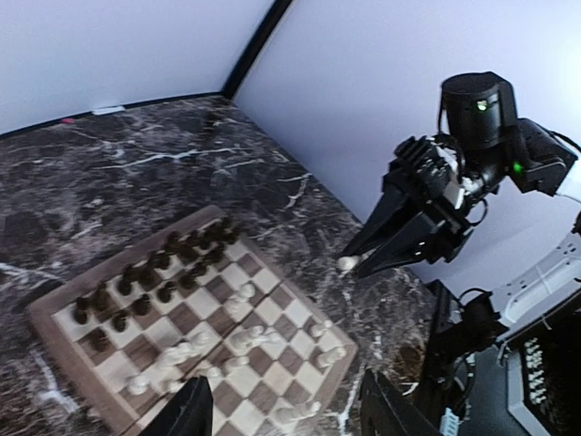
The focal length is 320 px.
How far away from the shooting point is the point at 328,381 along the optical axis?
35.5 cm

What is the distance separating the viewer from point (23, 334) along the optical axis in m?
0.22

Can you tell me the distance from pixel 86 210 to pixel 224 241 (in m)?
0.18

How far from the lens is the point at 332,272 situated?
0.54 m

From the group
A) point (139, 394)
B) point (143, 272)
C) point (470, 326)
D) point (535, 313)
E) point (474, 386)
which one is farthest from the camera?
point (535, 313)

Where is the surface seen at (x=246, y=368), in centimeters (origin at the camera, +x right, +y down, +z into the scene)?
(-4.5, 15.8, 31.1)

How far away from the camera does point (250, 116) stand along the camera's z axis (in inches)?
32.22

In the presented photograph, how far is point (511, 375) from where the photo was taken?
633 mm

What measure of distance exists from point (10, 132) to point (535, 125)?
713 millimetres

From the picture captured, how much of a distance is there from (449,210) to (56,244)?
40.3 cm

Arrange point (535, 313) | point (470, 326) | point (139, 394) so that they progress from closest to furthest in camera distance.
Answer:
point (139, 394) < point (470, 326) < point (535, 313)

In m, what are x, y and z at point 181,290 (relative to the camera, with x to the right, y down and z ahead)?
(-0.118, 0.079, 0.330)

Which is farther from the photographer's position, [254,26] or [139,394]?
[254,26]

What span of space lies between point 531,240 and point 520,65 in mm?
386

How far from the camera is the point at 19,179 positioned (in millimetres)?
305

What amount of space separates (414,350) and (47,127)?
71.5 cm

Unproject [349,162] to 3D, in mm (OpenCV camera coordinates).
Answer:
(139, -131, 743)

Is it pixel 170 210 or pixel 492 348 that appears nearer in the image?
pixel 170 210

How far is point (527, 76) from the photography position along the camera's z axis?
491mm

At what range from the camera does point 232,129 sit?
2.162 ft

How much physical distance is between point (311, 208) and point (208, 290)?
12.65 inches

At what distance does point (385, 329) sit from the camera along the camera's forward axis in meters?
0.51

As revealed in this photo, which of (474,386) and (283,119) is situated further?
(283,119)
